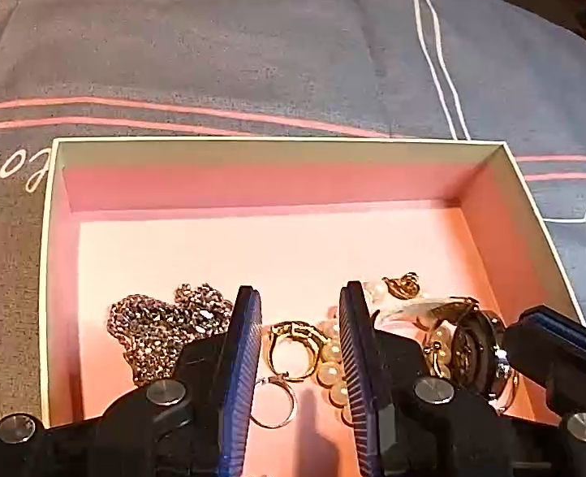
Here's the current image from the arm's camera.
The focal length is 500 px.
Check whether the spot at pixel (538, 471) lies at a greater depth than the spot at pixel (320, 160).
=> No.
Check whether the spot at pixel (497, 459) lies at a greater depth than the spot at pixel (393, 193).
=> No.
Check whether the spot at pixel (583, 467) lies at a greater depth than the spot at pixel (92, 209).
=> No.
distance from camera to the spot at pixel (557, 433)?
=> Approx. 2.7 inches.
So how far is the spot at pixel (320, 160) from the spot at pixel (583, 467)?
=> Approx. 6.4 inches.
